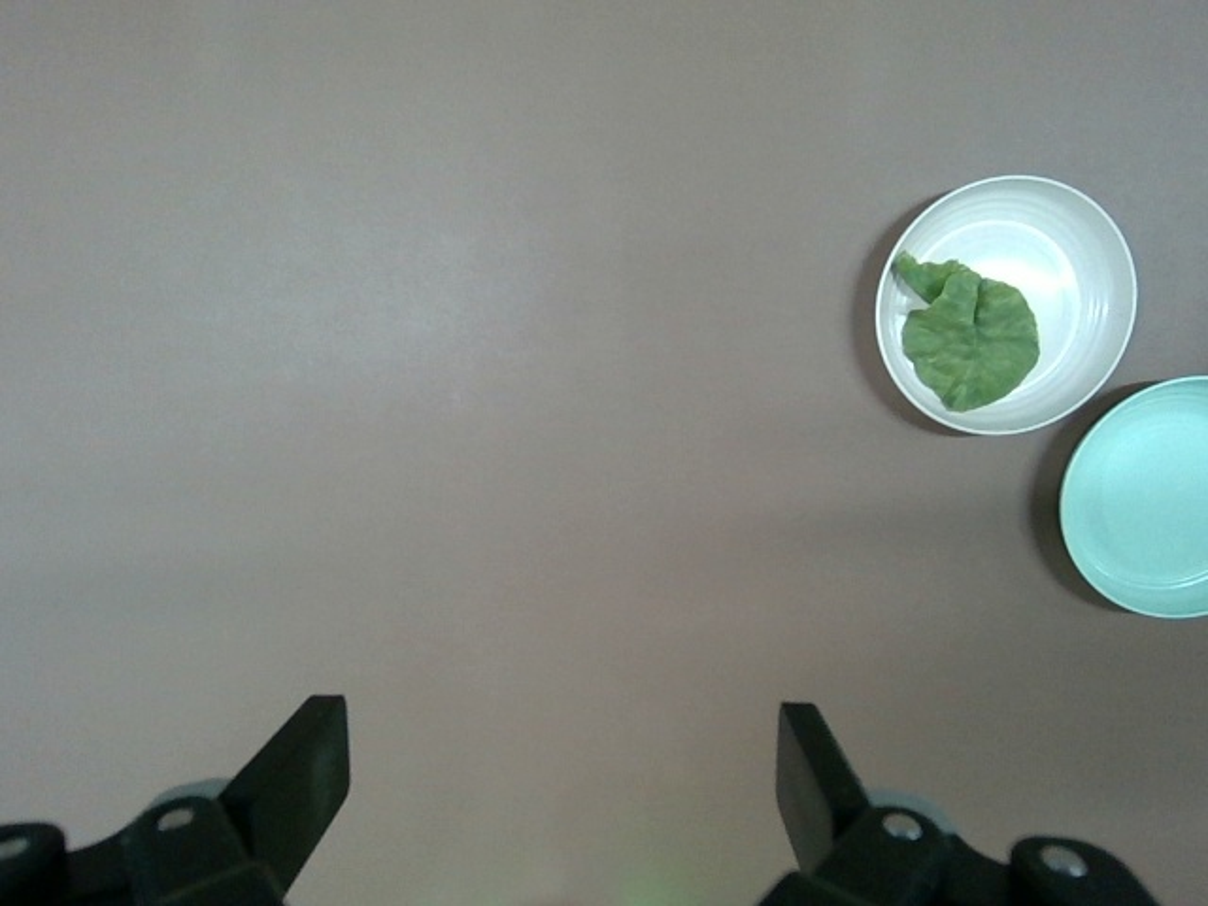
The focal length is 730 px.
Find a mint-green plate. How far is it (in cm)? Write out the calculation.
Location: (1135, 489)
Endpoints: (1134, 395), (1134, 610)
Apparent size = 610 − 395 = 215 px
True size ≈ 17.8 cm
Depth = focal length × true size ÷ apparent size = 730 × 17.8 ÷ 215 = 60.4 cm
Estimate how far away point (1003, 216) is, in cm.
56.6
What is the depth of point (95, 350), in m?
0.629
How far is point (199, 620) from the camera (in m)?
0.665
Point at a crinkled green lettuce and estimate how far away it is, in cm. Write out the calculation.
Location: (971, 344)
Endpoints: (961, 265), (978, 406)
Apparent size = √((978 − 961)² + (406 − 265)²) = 142 px
True size ≈ 11.2 cm
Depth = focal length × true size ÷ apparent size = 730 × 11.2 ÷ 142 = 57.6 cm
